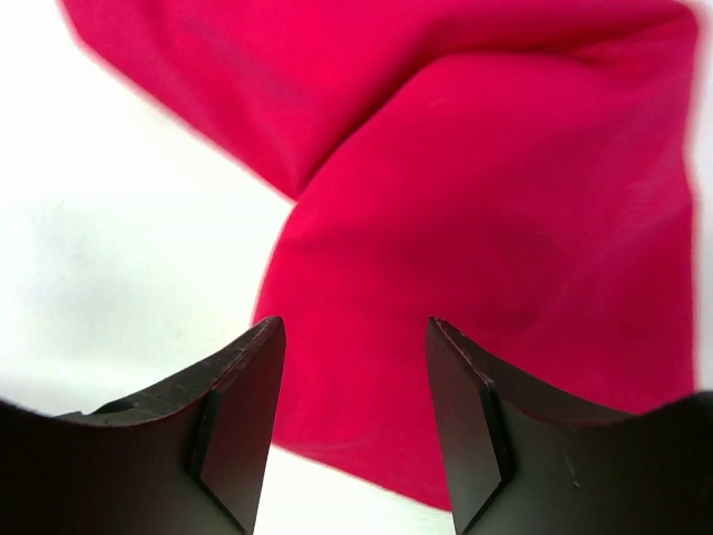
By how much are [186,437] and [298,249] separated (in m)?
0.167

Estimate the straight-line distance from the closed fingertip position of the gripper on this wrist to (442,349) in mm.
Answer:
41

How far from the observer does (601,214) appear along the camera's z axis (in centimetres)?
20.4

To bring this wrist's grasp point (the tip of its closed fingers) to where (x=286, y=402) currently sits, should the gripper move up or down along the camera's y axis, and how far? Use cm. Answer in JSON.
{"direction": "down", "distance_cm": 5.8}

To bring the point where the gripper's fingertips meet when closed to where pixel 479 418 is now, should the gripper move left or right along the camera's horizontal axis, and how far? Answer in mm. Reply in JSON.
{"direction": "right", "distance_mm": 23}

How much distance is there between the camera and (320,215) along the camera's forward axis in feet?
0.729

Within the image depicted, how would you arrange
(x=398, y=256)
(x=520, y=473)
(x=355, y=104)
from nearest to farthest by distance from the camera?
(x=520, y=473), (x=355, y=104), (x=398, y=256)

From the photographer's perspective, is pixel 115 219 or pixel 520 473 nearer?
pixel 520 473

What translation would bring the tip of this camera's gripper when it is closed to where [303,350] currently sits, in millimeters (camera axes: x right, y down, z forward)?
(-27, 26, 96)

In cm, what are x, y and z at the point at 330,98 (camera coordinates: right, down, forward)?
(-1.0, -7.6, 20.0)

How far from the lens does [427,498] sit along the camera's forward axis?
25.9 cm

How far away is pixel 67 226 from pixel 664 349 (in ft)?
1.198

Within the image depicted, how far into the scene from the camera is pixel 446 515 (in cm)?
26.5

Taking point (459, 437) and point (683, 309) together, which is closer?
point (459, 437)

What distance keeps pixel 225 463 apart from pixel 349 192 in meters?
0.151

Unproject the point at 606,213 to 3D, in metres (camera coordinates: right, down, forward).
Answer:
(0.119, -0.025, 0.204)

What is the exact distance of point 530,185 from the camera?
0.655 feet

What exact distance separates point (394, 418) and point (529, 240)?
0.121m

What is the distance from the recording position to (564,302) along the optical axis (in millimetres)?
220

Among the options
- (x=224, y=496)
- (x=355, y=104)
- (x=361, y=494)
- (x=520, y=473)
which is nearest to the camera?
(x=520, y=473)

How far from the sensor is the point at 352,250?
22.5cm

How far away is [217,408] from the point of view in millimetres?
81

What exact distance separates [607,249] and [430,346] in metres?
0.126

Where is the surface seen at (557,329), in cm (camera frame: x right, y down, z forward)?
(10.6, 3.3, 22.5)

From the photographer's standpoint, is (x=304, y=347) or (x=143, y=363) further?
(x=143, y=363)

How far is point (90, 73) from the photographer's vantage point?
279mm

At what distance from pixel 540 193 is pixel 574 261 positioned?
1.53 inches
